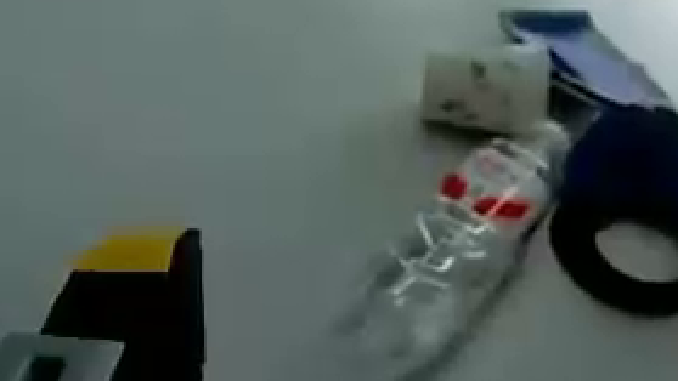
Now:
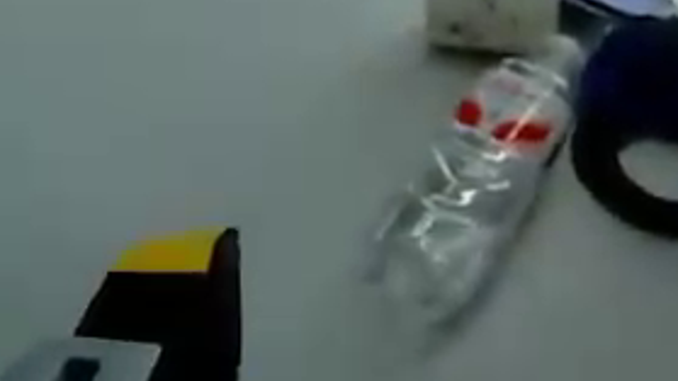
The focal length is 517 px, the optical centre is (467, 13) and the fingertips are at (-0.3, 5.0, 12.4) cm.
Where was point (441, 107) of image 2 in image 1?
[428, 179]
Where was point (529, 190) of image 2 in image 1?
[505, 262]
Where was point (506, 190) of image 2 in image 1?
[483, 260]
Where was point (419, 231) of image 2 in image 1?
[396, 291]
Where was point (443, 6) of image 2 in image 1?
[439, 83]
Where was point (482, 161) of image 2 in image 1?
[462, 232]
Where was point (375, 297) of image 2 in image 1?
[350, 348]
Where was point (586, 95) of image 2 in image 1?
[568, 178]
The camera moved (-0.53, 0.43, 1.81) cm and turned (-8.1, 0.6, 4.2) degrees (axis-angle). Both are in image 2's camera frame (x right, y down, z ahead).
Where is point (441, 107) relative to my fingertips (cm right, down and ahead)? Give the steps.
Match in image 1: (428, 179)
Lens distortion: small
Corrected for the turn = (428, 179) rotated by (8.1, -0.6, -4.2) degrees = (433, 104)
Shift in x = 433 - 441 = -8 px, too small to triangulate
Depth: about 30.5 cm
Right of the camera: about -1.6 cm
Down from the camera: about 5.7 cm
From the fingertips = (right, down, depth) - fingertips = (-1.6, 5.7, 30.5) - (-0.3, 5.0, 12.4) = (-1.3, 0.7, 18.1) cm
Between the fingers? no
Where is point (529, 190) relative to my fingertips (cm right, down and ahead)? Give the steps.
Match in image 1: (505, 262)
Lens distortion: too large to triangulate
Depth: about 22.0 cm
Right of the camera: about 2.8 cm
Down from the camera: about 7.9 cm
From the fingertips = (right, down, depth) - fingertips = (2.8, 7.9, 22.0) - (-0.3, 5.0, 12.4) = (3.1, 2.9, 9.6) cm
Between the fingers? no
